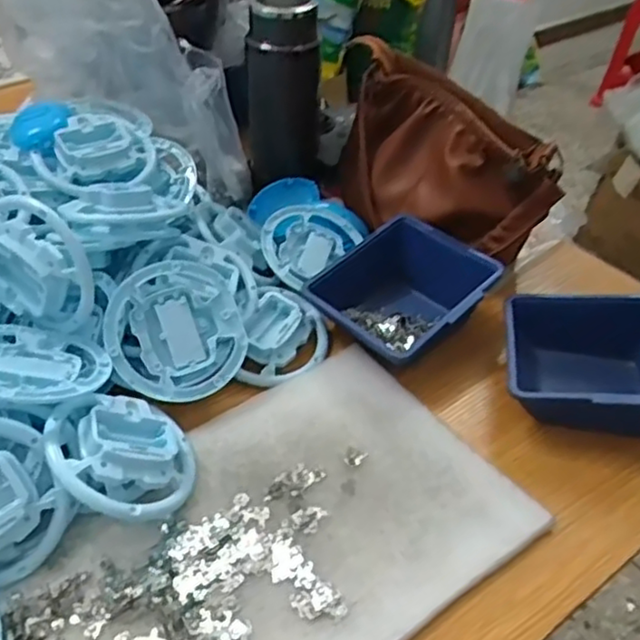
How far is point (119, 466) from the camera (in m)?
0.427
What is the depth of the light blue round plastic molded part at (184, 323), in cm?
50.7
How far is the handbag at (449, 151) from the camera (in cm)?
64.3
